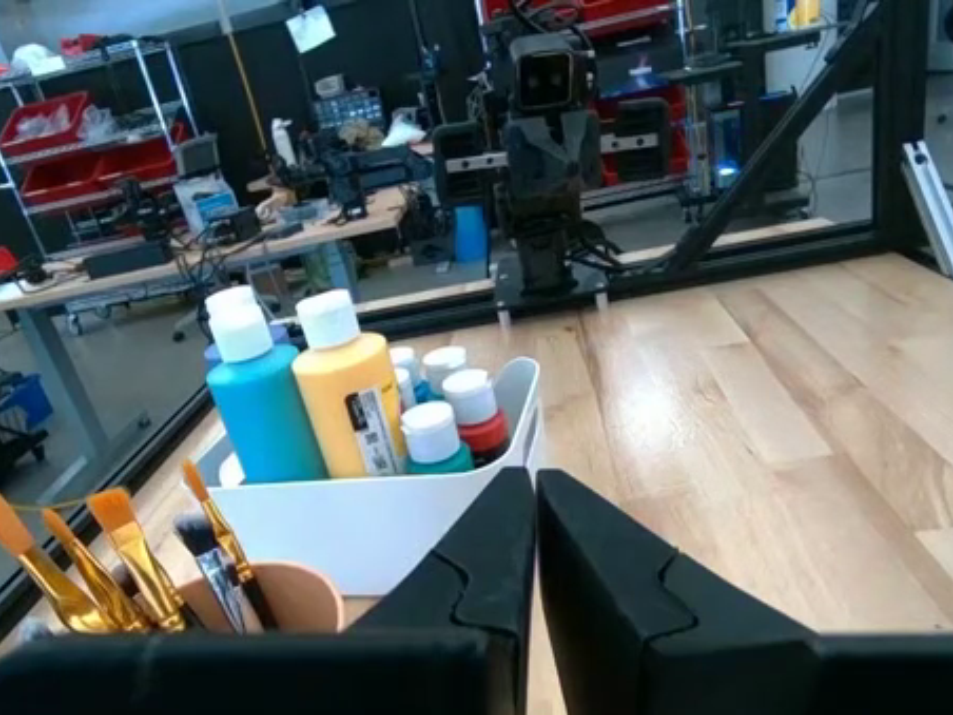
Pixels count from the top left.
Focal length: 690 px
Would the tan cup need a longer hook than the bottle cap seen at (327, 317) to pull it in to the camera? No.
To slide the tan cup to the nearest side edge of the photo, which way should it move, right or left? Left.
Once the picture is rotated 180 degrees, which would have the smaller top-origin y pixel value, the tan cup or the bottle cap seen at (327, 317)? The tan cup.
